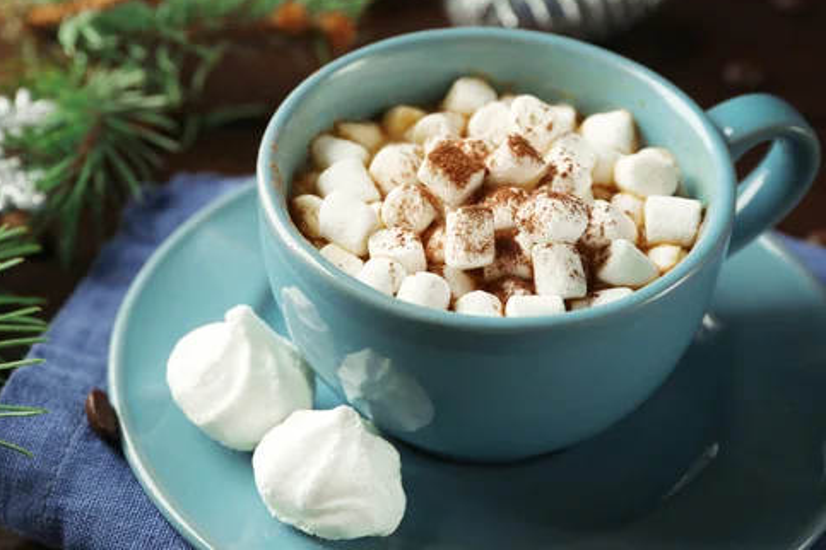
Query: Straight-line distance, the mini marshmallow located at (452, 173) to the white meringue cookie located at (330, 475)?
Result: about 2.9 inches
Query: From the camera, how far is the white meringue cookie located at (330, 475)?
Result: about 15.1 inches
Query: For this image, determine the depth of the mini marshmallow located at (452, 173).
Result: about 16.1 inches
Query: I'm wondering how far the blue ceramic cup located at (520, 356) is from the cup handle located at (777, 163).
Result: about 3.7 inches
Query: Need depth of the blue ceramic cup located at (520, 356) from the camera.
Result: about 14.7 inches
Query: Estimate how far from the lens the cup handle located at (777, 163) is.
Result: about 16.8 inches
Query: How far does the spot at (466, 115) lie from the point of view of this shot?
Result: about 17.3 inches
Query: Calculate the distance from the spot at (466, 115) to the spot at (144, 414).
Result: about 4.1 inches
